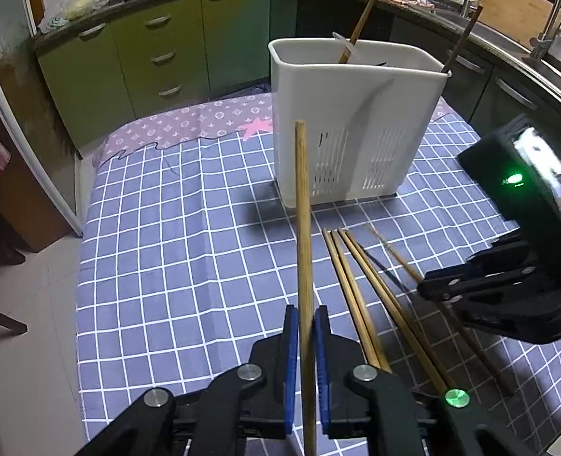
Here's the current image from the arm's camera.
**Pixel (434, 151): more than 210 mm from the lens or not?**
yes

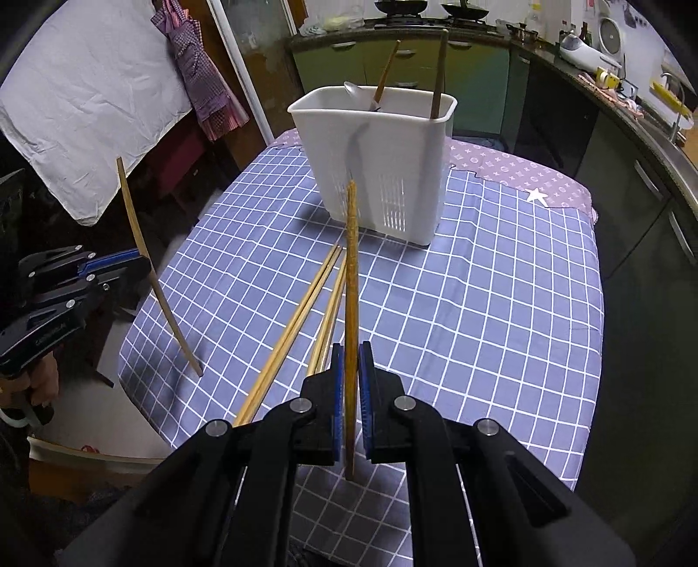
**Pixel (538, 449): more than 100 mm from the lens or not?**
yes

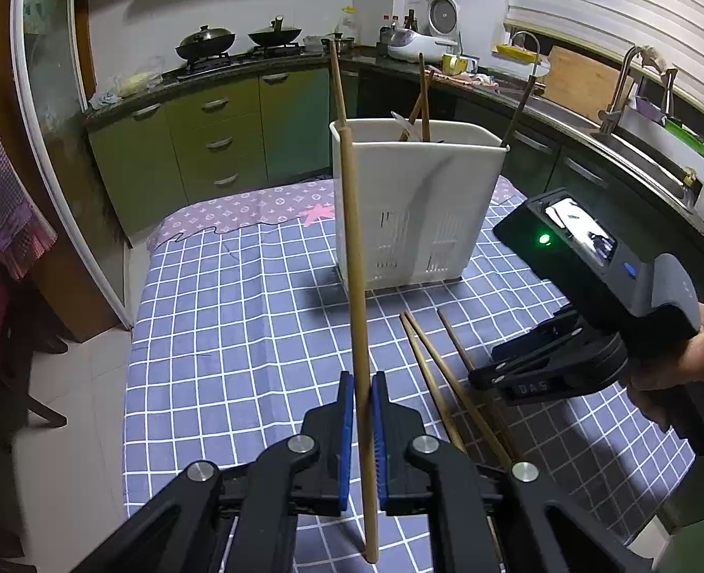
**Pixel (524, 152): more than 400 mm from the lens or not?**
yes

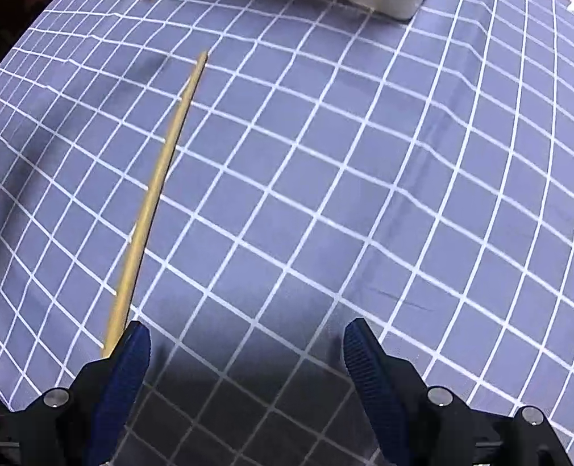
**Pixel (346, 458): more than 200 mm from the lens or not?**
no

